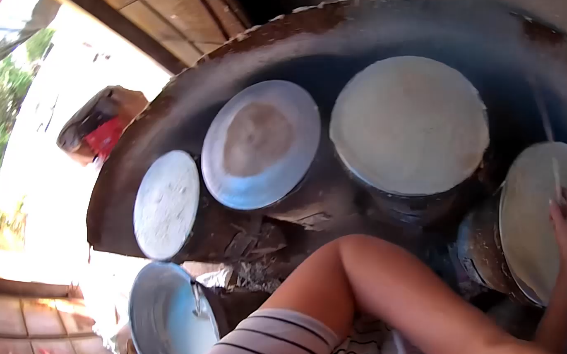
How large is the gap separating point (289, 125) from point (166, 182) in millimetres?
467

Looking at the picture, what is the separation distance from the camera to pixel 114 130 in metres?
1.53

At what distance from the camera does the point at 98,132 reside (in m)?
1.47

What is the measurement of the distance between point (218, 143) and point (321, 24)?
0.47 metres

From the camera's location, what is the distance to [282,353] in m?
0.16

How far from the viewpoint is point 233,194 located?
2.176 feet

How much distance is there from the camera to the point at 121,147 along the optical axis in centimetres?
87.5

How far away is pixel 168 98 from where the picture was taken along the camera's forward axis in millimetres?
805

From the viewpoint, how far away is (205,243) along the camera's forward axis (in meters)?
0.82

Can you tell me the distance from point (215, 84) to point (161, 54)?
1344mm

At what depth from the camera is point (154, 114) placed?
32.99 inches

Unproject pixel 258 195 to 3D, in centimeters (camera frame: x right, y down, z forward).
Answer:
(-6.4, 4.5, 63.4)

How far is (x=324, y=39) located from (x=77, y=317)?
3193 millimetres

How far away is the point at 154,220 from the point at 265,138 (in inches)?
18.89

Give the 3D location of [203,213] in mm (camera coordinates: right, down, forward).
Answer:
(-250, 109, 761)

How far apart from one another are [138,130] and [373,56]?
90.2 cm

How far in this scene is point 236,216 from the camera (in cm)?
86.9

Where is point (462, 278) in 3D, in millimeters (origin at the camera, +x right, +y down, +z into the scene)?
(691, 386, 745)
